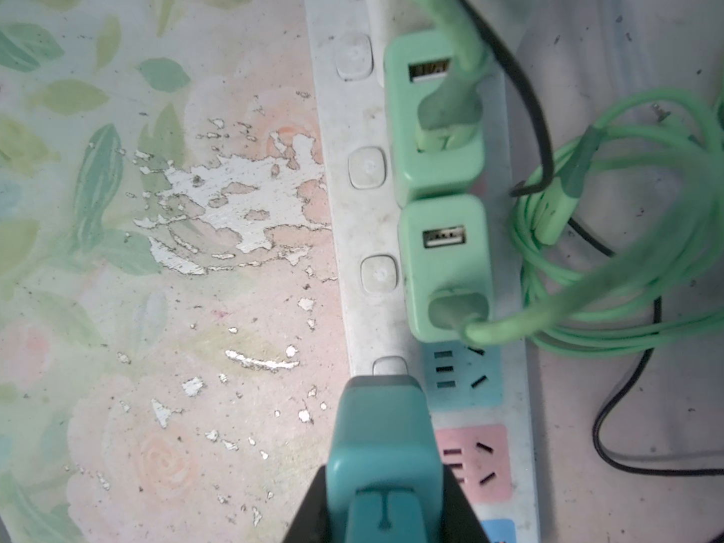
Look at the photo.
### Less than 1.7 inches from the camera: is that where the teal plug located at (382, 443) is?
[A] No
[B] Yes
A

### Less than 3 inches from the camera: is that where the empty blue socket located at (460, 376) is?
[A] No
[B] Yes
A

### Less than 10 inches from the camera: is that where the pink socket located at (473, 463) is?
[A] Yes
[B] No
A

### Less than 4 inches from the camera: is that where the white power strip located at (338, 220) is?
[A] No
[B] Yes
A

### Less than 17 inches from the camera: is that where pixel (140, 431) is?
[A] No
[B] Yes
B

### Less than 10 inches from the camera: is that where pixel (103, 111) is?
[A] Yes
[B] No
A

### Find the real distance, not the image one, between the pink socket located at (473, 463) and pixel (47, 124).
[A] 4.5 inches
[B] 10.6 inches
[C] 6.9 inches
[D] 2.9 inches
B

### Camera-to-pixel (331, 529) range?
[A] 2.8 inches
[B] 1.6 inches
A

